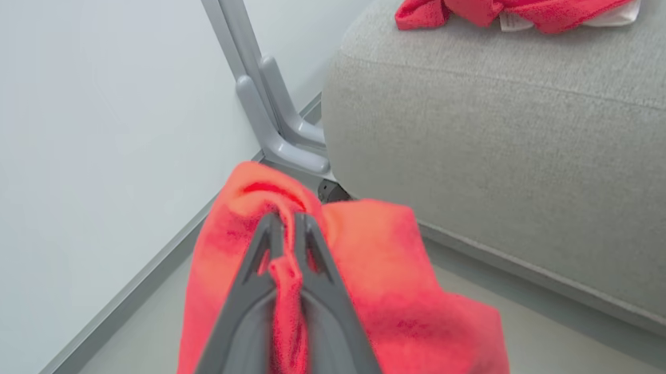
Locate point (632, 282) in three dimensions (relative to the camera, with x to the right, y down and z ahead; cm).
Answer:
(27.8, 9.0, 39.3)

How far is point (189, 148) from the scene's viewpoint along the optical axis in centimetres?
62.6

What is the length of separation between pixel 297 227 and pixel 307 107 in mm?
764

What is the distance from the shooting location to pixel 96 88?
476 millimetres

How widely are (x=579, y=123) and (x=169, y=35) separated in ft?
1.652

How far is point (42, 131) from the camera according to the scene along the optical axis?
0.434 m

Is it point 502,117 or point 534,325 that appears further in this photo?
point 534,325

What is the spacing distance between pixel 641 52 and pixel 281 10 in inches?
21.24

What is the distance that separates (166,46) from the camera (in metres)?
0.544

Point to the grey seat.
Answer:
(564,138)

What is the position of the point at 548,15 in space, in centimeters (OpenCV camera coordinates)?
(17.8, -14.2, 35.3)

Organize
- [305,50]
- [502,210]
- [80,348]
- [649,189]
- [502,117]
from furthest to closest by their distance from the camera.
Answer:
[305,50]
[80,348]
[502,210]
[502,117]
[649,189]

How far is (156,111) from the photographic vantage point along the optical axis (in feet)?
1.832

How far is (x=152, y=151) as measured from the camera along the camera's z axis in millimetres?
569

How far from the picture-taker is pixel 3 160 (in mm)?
405

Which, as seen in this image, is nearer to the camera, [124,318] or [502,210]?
[502,210]

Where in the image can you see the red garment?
(427, 345)

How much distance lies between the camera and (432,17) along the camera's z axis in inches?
16.58

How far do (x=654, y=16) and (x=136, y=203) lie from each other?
627 millimetres
